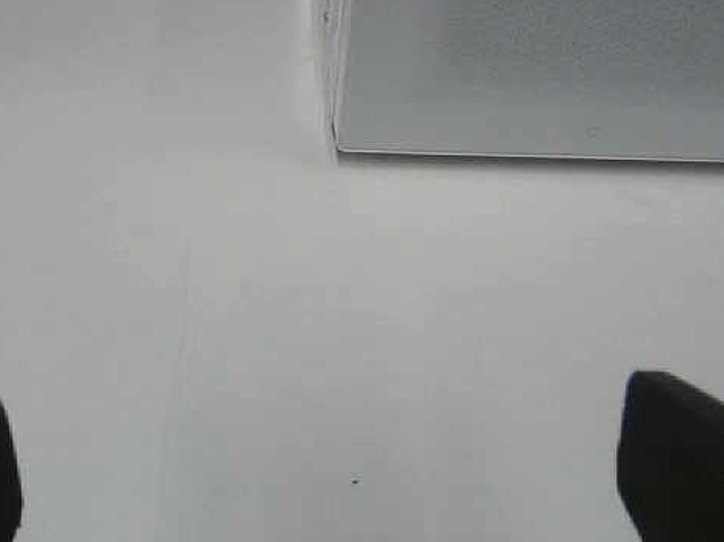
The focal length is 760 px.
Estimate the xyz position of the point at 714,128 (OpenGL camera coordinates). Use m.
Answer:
(0.218, 0.089, -0.485)

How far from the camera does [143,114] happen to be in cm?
52.1

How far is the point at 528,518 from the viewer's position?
0.35 meters

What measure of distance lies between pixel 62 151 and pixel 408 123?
8.97 inches

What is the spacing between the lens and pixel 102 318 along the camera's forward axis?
1.328 ft

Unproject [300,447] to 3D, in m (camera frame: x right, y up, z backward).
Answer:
(-0.029, -0.084, -0.364)

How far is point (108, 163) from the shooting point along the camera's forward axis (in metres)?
0.49

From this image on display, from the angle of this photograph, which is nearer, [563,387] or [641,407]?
[641,407]

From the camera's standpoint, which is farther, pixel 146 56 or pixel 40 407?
pixel 146 56

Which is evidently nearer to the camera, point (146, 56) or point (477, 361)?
point (477, 361)

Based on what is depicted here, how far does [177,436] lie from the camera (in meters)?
0.36

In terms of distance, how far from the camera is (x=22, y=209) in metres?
0.45

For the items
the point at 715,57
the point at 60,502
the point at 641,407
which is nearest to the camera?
the point at 641,407

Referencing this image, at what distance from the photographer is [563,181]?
1.620 ft

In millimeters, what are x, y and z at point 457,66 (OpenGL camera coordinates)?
(54, 117, -434)

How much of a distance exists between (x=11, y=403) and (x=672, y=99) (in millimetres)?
407

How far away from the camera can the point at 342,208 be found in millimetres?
472

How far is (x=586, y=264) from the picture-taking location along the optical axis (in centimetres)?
44.9

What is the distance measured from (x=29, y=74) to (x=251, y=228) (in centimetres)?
22.9

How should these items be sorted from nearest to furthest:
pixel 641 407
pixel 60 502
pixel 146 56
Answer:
pixel 641 407 < pixel 60 502 < pixel 146 56

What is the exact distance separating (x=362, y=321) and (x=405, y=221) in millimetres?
79

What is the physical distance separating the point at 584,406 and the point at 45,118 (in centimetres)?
39.1

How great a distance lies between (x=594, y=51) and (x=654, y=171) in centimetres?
10.7
